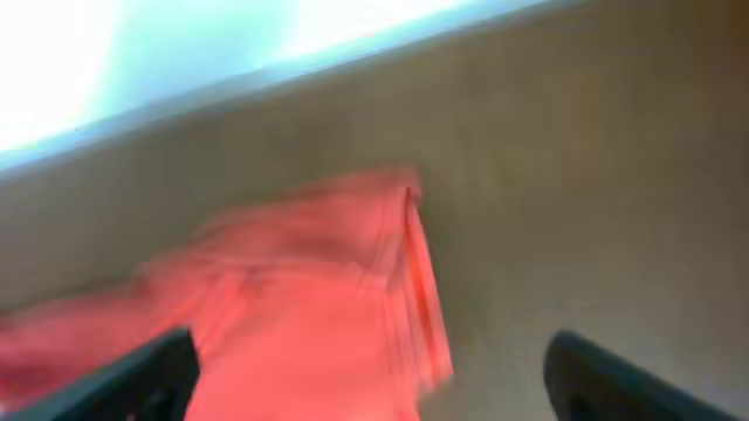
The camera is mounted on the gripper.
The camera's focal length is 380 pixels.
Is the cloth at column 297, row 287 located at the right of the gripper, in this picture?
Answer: no
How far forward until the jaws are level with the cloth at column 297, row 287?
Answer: 6.4 inches or so.
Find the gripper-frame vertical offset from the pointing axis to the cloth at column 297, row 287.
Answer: Move 4.0 inches down.
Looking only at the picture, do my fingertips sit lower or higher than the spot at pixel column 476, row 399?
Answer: In the picture, the fingertips appear higher than the spot at pixel column 476, row 399.
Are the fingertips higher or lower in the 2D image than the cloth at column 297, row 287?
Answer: In the 2D image, the fingertips appear lower than the cloth at column 297, row 287.
